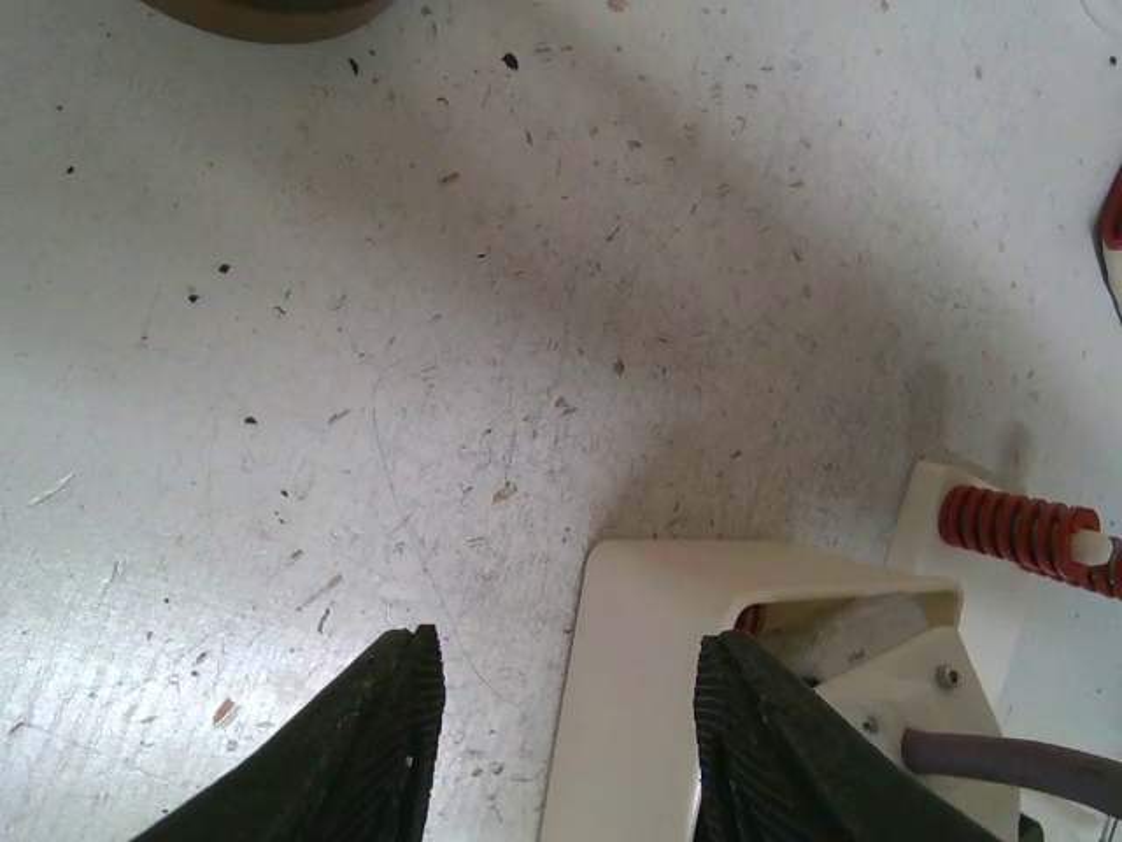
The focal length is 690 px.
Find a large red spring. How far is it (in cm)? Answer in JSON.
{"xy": [1022, 530], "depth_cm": 28.2}
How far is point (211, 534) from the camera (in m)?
0.168
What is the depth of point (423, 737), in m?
0.086
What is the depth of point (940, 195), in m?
0.301
